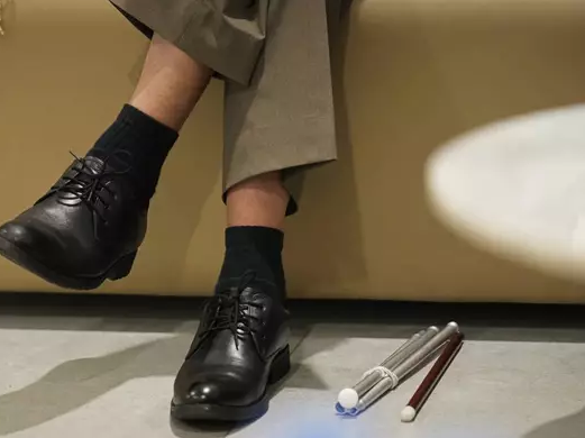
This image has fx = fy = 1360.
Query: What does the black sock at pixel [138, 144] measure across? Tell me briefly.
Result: Around 0.1 m across.
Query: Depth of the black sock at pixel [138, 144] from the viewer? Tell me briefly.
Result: I'd estimate 2.0 m.
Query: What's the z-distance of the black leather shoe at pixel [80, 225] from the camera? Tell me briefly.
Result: Somewhere near 1.9 m.
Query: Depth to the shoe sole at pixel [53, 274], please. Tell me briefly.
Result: 1.9 m, roughly.
